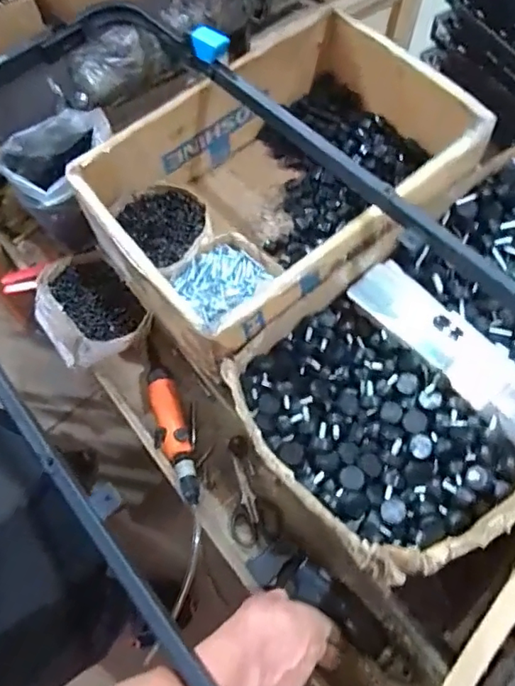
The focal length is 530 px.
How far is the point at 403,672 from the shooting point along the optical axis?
26.21 inches

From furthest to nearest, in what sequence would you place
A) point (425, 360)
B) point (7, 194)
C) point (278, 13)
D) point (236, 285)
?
point (278, 13) → point (7, 194) → point (236, 285) → point (425, 360)

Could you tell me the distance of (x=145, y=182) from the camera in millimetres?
822

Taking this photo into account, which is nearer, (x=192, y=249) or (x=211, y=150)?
(x=192, y=249)

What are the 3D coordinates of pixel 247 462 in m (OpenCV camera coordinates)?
(-0.016, 0.172, 0.785)

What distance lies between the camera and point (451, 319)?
72.1 cm

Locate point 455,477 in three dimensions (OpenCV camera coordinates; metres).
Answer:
(0.233, 0.157, 0.652)

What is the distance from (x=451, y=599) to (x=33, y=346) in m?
1.25

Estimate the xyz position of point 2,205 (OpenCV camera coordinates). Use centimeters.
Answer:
(-45.1, -24.3, 90.0)

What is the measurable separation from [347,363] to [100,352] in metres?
0.35

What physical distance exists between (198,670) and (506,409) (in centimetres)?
43.5

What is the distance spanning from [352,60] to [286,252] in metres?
0.33

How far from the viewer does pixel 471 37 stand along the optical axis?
1.54m

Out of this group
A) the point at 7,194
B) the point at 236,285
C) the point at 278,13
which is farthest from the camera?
the point at 278,13

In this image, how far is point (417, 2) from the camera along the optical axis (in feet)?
3.99

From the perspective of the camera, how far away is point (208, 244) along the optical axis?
0.79m

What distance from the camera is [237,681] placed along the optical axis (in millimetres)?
532

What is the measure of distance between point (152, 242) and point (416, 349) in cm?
41.6

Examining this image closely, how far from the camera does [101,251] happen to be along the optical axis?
0.85 metres

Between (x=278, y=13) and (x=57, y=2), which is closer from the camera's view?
(x=57, y=2)

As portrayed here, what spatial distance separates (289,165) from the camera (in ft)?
3.04

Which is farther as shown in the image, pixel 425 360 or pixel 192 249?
pixel 192 249

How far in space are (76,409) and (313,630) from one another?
1023 mm
